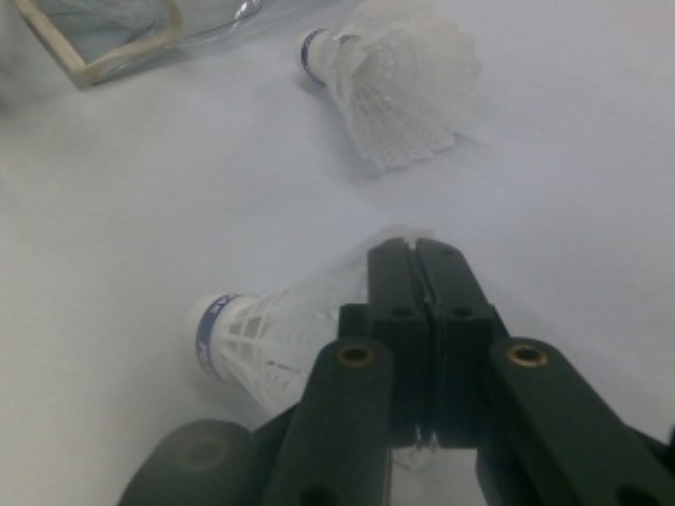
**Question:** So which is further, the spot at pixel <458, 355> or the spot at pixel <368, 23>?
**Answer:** spot at pixel <368, 23>

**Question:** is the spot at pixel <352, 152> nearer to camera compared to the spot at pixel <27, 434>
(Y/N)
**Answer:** N

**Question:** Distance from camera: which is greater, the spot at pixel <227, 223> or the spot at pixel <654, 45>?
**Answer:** spot at pixel <654, 45>

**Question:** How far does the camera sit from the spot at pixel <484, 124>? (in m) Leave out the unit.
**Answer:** 0.224

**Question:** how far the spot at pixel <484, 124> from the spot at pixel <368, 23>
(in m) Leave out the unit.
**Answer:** 0.071

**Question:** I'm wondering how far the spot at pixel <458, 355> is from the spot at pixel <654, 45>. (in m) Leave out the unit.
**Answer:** 0.271

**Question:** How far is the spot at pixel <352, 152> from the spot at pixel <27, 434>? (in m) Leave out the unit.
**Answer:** 0.160

